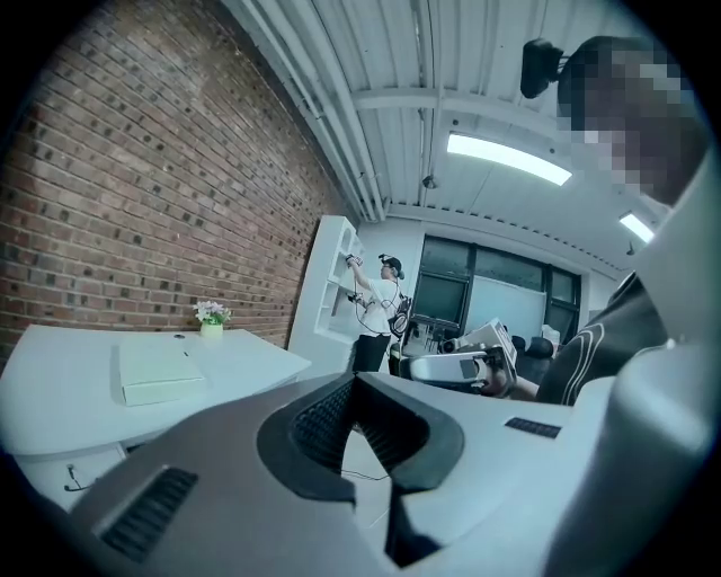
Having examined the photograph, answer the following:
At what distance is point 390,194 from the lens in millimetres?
2540

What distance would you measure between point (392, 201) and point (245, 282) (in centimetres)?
262.2

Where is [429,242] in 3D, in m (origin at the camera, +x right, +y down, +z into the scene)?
(1.315, -0.836, 2.884)

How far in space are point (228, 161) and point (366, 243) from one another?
2326mm

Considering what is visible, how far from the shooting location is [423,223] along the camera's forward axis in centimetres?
267.7

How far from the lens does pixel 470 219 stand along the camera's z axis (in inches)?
94.54

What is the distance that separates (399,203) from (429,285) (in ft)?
5.007

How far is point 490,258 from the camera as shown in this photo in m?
2.609

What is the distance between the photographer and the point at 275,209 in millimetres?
1149

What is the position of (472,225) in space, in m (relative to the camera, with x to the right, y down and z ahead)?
(1.893, -1.035, 2.384)

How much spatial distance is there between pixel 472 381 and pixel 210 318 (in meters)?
1.031

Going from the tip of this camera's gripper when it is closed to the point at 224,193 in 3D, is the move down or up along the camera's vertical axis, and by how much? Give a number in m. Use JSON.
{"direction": "up", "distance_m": 0.600}

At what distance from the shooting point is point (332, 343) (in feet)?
4.753

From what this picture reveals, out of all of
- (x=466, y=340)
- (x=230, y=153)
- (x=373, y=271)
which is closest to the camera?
(x=466, y=340)

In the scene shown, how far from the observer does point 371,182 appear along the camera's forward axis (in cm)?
180.0

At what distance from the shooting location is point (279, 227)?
1248mm

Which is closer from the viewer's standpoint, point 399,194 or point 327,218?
point 327,218

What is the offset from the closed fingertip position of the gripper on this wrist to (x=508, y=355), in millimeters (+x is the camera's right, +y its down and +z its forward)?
(188, 33, 59)

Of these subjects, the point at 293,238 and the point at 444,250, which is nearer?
the point at 293,238

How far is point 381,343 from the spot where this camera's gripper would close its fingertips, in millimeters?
1443

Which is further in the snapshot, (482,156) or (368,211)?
(368,211)

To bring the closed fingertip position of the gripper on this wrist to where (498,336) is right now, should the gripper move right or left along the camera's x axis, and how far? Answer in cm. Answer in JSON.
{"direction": "right", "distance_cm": 18.1}

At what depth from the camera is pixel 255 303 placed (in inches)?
45.96

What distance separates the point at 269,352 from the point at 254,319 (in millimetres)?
467

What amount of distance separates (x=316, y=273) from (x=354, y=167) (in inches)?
47.78

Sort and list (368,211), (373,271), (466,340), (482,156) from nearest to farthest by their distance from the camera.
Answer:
(466,340) < (482,156) < (368,211) < (373,271)

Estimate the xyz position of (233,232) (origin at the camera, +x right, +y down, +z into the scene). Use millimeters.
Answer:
(-754, -345, 881)
